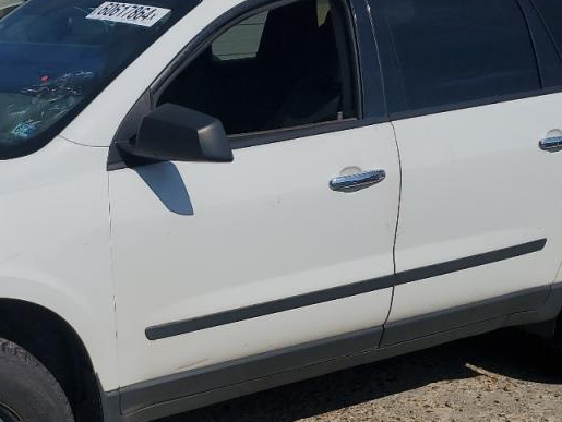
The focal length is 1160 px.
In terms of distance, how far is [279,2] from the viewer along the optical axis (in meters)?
3.86

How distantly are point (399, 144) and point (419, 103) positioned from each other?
201 mm

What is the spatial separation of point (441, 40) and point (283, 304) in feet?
3.87

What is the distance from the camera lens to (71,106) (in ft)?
11.3

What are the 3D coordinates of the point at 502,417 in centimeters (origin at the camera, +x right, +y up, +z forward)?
(85, -80, 457)

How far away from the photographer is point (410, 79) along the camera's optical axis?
13.4 ft

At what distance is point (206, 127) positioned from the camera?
3217 millimetres

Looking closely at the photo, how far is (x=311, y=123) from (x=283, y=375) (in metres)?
0.84

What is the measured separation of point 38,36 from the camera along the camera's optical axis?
3.97m

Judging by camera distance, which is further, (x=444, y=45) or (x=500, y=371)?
(x=500, y=371)

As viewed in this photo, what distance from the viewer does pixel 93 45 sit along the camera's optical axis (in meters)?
3.71

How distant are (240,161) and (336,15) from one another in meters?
0.75

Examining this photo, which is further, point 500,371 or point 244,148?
point 500,371

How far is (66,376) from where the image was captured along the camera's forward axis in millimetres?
3470

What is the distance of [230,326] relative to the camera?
142 inches

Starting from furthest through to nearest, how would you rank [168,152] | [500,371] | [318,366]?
1. [500,371]
2. [318,366]
3. [168,152]

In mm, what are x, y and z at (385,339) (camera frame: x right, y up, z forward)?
(364, -453, 4106)

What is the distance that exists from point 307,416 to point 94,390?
1.35 m

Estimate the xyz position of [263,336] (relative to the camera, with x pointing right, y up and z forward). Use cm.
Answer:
(-6, -40, 371)

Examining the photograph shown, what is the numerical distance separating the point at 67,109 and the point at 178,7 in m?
0.53

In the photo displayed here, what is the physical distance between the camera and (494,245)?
4.29m

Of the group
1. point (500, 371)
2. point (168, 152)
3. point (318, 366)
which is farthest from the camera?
point (500, 371)

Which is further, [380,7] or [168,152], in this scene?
[380,7]
